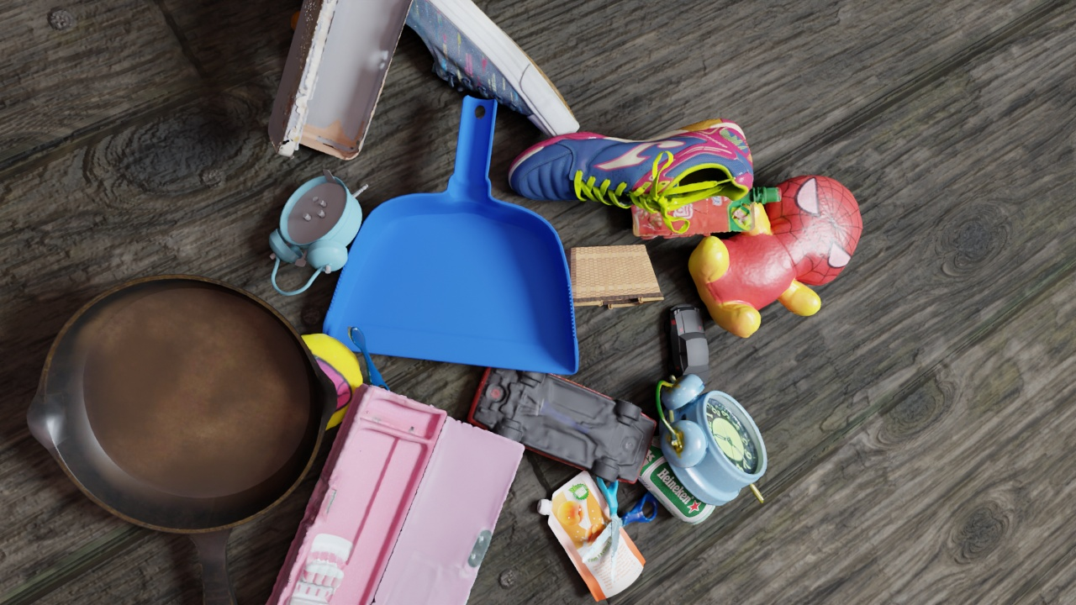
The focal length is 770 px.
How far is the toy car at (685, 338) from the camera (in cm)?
85.5
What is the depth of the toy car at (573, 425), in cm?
78.9
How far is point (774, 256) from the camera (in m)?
0.81
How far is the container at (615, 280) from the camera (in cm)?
80.6
